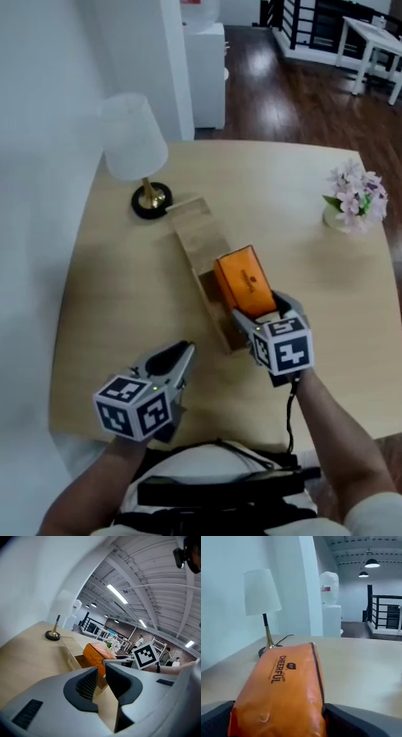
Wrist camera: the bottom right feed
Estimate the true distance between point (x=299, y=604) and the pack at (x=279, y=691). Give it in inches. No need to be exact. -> Roughly 39 inches in a straight line.
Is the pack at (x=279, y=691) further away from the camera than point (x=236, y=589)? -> No
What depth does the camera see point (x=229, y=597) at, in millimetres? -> Somewhere near 562 millimetres.
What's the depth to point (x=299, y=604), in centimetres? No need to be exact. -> Approximately 104 centimetres.
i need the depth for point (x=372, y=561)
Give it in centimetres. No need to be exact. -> That's 309 centimetres.
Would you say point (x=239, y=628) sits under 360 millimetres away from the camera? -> No
